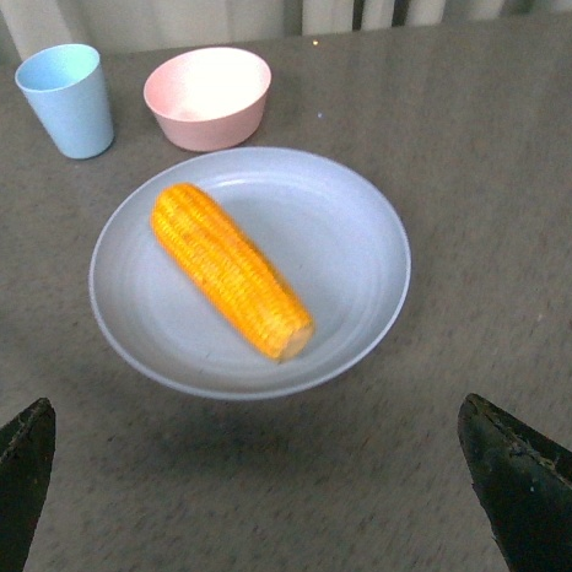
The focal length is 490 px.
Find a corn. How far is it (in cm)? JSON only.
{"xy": [194, 230], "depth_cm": 33.6}
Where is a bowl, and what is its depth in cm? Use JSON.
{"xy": [205, 97], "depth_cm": 49.6}
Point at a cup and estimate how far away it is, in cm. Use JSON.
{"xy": [65, 115], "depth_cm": 42.9}
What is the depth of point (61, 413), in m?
0.323
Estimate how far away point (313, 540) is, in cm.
26.2
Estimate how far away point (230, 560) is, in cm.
26.1
